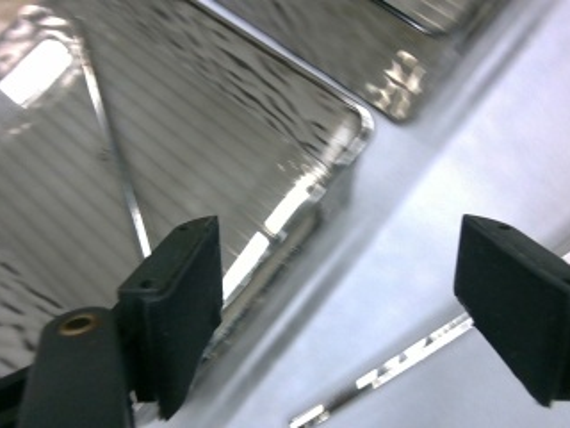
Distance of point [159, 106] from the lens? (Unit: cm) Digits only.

24.2

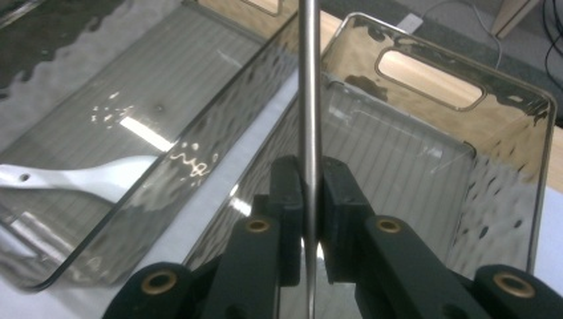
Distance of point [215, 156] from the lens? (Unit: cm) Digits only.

22.2

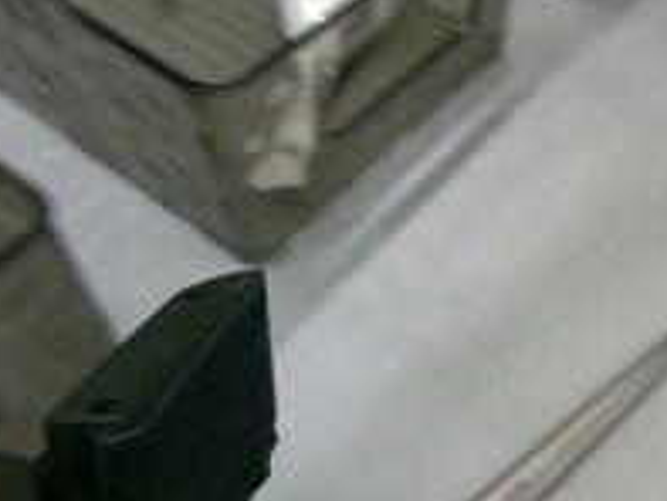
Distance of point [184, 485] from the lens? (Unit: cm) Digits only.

7.8

